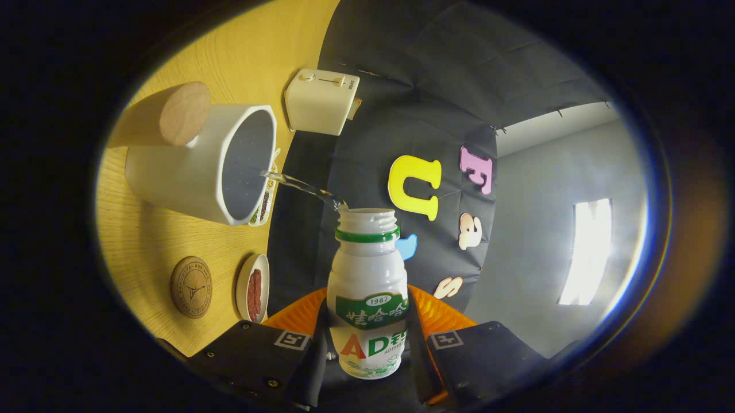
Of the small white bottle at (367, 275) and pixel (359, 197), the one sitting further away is pixel (359, 197).
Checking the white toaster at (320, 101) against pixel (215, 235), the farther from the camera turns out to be the white toaster at (320, 101).
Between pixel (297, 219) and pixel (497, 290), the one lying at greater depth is pixel (497, 290).
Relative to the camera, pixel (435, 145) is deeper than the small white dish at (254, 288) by 71.3 cm.
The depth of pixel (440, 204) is 100.5 cm.
